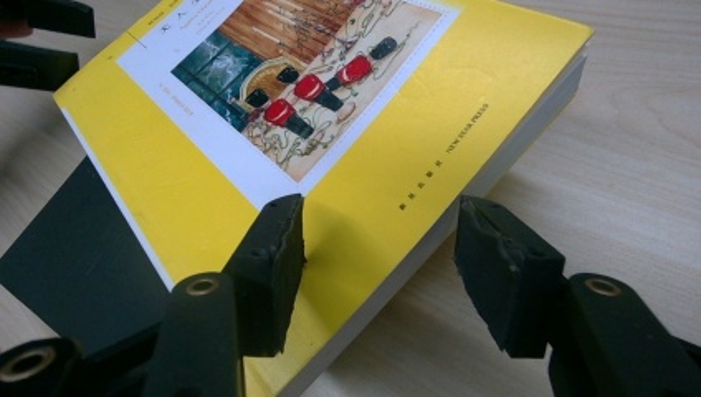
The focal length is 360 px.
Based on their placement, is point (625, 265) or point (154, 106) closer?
point (625, 265)

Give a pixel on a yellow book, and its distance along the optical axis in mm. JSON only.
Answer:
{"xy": [372, 166], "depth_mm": 106}

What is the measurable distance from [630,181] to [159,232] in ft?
0.603

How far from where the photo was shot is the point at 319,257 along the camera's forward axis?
0.099 m

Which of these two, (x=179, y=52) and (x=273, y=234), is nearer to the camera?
(x=273, y=234)

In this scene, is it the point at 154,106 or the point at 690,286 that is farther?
the point at 154,106

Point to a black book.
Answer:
[73,267]

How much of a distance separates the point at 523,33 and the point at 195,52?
150mm

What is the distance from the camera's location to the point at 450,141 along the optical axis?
0.326 feet

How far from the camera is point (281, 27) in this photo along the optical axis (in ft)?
0.543

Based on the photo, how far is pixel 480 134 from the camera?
9.7 centimetres

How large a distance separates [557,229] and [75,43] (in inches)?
17.31

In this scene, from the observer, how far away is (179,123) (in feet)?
0.532

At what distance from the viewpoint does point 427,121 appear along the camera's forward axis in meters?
0.105

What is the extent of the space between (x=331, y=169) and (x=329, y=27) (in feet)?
0.247

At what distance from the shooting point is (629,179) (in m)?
0.144

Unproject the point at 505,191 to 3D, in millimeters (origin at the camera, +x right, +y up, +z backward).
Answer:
(68, 3, -156)

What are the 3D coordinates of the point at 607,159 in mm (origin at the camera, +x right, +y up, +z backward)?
(108, 16, -150)

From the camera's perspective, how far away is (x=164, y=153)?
156mm
